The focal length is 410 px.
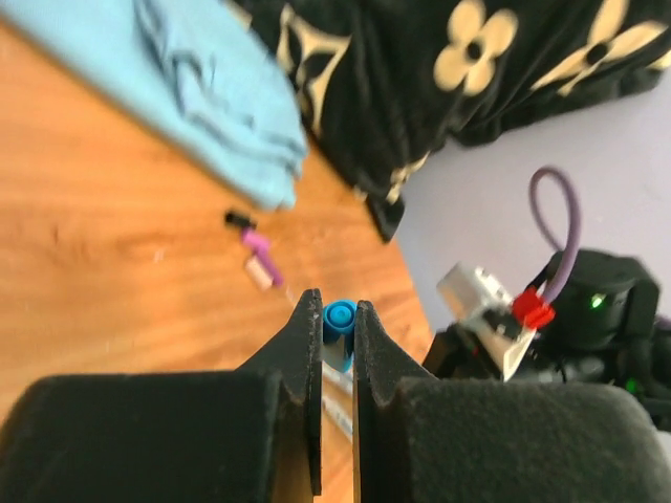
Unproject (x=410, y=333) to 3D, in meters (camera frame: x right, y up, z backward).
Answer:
(0.111, -0.128, -0.668)

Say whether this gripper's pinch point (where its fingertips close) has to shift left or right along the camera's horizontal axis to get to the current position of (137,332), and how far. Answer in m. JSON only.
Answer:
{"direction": "left", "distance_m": 0.136}

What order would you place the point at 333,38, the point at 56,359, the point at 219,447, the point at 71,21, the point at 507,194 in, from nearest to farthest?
the point at 219,447, the point at 56,359, the point at 71,21, the point at 333,38, the point at 507,194

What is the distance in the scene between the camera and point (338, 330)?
0.368 feet

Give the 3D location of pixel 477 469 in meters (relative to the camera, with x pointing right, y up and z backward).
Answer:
(0.010, -0.016, -0.030)

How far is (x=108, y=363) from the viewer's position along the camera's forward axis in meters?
0.249

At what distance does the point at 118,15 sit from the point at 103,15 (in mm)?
17

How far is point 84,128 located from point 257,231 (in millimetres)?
177

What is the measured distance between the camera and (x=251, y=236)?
396mm

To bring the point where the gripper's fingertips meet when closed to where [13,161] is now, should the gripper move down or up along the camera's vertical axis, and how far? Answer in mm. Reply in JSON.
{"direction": "up", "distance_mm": 75}

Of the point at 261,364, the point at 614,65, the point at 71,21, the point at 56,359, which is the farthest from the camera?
the point at 614,65

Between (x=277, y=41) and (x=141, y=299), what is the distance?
1.285 ft

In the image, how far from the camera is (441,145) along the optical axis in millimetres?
694

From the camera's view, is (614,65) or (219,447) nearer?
(219,447)

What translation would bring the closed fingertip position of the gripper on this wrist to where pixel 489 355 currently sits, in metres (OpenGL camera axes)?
(0.105, -0.053, -0.141)

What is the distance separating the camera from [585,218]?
2.244 ft

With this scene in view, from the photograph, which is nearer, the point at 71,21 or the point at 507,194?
the point at 71,21

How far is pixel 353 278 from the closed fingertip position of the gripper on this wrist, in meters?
0.421

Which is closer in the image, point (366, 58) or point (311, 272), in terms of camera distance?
point (311, 272)

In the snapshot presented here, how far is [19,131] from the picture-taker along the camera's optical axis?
0.255 meters

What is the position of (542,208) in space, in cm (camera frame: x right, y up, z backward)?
(35.0, 8.2, -71.1)

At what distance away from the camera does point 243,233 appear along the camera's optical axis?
15.66 inches

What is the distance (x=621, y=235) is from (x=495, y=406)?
775mm

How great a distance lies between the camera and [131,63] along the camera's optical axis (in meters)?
0.323

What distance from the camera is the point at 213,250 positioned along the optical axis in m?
0.360

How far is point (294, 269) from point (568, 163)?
52.1 centimetres

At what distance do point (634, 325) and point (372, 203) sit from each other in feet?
1.487
